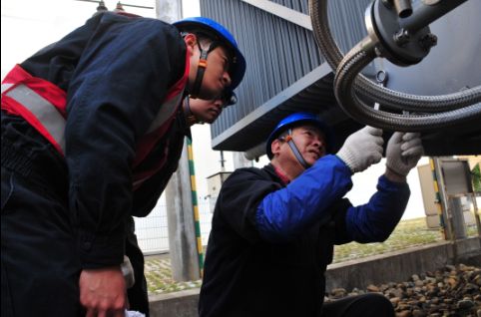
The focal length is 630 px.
Which one is closer to the lens, the surface at [257, 41] or the work glove at [362, 149], in this image?
=> The work glove at [362, 149]
Is the blue hard hat at [224, 38] more than 0.9 meters from where the picture was taken?
=> Yes
From the viewpoint of this shot, is the surface at [278, 60] under 4 meters away?
=> Yes
Depth reading at the surface at [288, 77]?
=> 2.52 meters
